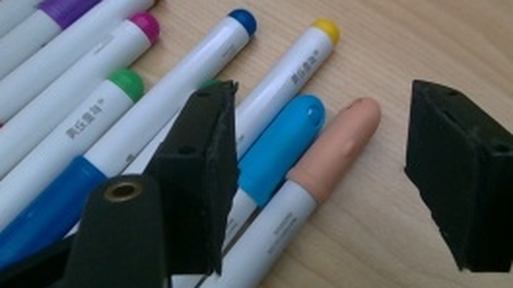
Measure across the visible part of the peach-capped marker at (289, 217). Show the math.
Real size ≈ 1.4 cm
Edges: (270, 202), (300, 226)
Apparent size = √((300 - 270)² + (226 - 202)²) = 38 px
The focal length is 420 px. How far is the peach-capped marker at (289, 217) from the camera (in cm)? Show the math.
Depth = focal length · real size / apparent size = 420 · 1.4 / 38 = 15.5 cm
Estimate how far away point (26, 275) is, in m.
0.061
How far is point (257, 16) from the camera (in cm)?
20.3
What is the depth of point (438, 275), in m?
0.155
